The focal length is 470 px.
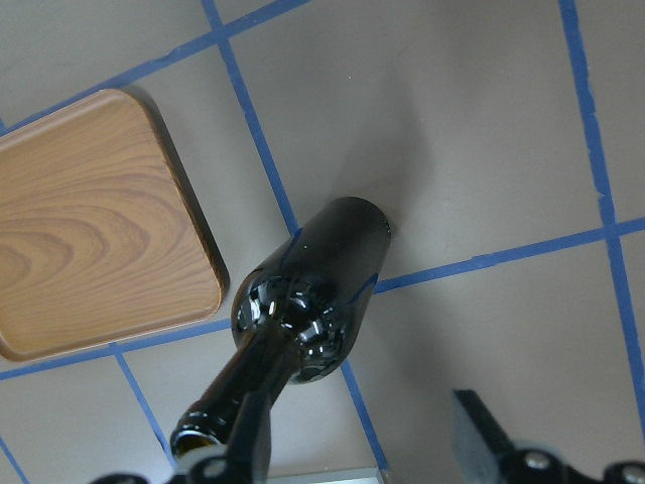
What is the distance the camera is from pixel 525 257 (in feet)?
1.23

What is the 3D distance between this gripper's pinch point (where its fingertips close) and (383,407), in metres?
0.31

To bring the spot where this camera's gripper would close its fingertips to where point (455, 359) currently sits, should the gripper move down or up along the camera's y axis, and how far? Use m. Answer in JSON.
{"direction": "down", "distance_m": 0.047}

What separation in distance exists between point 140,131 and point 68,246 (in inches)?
5.97

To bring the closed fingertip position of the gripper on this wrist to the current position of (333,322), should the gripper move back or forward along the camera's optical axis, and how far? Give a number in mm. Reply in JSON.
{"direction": "forward", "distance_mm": 74}

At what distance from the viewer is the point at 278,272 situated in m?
0.24

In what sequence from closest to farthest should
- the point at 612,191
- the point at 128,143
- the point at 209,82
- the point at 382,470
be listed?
1. the point at 612,191
2. the point at 209,82
3. the point at 128,143
4. the point at 382,470

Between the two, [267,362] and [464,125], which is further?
[464,125]

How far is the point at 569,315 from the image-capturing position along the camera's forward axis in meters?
0.38

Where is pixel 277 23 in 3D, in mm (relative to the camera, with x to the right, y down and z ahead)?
(-36, -167, 357)

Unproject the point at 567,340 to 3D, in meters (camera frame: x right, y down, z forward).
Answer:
(0.203, 0.082, 0.390)

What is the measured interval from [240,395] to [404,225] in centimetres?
24.6

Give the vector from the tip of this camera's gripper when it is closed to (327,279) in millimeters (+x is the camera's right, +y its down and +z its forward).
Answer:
(-10, -38, 85)

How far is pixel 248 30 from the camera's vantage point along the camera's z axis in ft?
1.19

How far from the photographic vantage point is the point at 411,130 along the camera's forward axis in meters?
0.36

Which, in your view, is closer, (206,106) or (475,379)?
(206,106)

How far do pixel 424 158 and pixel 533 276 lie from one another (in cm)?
13.1

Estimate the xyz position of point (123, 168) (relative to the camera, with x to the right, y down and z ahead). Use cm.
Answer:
(-18.3, -6.6, 42.6)

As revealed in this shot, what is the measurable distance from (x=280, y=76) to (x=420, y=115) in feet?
0.37

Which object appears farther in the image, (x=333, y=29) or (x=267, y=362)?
(x=333, y=29)

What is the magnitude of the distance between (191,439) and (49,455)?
1.828 ft

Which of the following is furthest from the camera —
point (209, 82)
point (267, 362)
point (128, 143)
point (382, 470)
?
point (382, 470)

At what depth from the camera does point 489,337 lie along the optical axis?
405 mm

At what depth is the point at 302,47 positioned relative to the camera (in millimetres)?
359

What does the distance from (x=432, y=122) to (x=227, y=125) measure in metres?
0.17

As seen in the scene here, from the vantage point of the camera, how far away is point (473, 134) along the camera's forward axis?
35.3 centimetres

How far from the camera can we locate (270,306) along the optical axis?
0.761 ft
